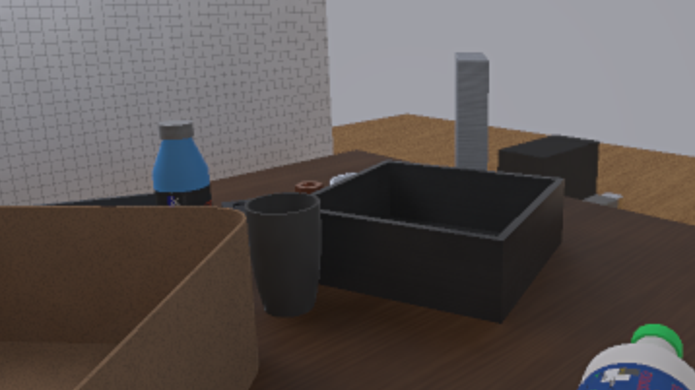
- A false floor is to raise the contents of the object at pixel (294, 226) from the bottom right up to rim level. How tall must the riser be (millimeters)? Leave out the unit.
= 85
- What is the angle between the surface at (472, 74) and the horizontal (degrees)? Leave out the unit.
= 90
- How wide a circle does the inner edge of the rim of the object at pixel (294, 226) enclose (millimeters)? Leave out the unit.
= 55
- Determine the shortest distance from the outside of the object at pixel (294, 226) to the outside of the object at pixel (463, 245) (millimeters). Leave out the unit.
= 16
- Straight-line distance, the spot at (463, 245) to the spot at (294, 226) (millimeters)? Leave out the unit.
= 132
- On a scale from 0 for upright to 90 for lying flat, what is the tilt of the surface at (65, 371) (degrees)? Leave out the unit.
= 90
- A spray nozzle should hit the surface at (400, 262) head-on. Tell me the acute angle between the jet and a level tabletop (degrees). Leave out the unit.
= 0
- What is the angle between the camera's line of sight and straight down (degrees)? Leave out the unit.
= 73
